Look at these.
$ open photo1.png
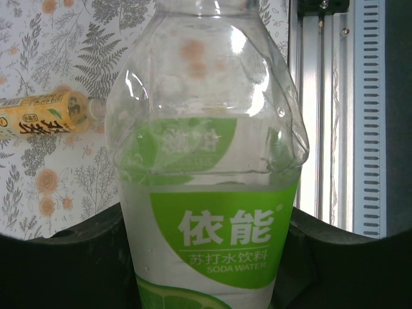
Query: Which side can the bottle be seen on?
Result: left
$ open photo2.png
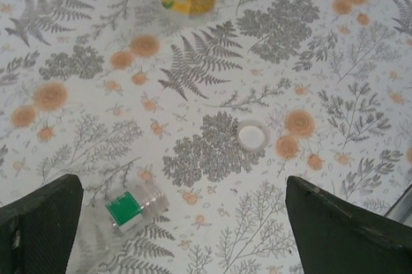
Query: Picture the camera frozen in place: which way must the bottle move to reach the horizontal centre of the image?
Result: right
